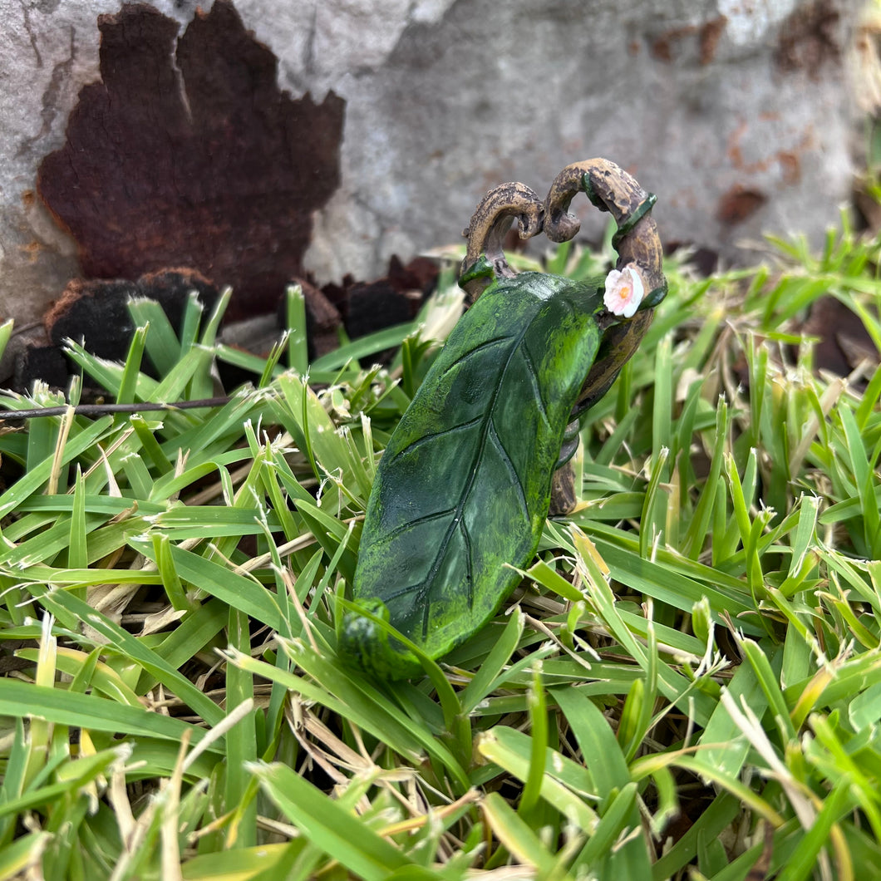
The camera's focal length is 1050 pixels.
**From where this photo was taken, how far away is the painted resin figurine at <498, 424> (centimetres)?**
19.2cm from the camera.

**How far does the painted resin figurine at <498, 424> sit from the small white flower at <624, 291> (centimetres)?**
Around 3.3cm, point to point.

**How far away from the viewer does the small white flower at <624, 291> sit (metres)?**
Estimated at 0.185m.

